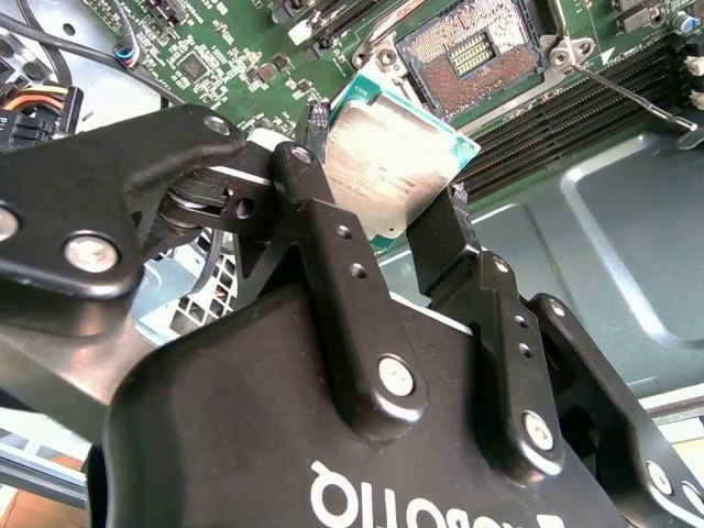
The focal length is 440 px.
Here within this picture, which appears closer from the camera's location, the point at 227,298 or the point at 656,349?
the point at 656,349

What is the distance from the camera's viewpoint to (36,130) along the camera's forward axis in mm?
190

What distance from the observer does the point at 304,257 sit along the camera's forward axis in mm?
91

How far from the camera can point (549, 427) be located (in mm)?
77

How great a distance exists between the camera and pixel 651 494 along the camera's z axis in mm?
82

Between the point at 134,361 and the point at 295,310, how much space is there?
0.027 metres

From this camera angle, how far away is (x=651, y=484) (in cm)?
8.4

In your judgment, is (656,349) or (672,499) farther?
(656,349)

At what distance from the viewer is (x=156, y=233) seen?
107 mm

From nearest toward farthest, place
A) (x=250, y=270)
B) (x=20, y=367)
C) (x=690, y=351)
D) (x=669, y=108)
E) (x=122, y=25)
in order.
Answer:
(x=20, y=367) < (x=250, y=270) < (x=690, y=351) < (x=122, y=25) < (x=669, y=108)

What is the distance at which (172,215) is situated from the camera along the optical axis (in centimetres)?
10.8

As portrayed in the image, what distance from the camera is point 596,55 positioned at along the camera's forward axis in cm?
21.3

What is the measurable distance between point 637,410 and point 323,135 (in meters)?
0.110

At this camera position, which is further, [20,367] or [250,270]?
[250,270]

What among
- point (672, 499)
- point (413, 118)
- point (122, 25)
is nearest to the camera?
point (672, 499)

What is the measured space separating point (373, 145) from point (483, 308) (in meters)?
0.065

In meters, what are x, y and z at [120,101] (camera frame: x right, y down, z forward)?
(-0.130, -0.091, 0.246)

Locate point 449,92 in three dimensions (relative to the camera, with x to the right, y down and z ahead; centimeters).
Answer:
(5.2, -8.8, 22.5)

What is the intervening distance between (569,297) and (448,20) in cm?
14.2

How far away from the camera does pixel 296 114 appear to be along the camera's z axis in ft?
0.779

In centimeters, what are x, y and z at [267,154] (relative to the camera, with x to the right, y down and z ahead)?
(-2.3, -3.0, 12.2)
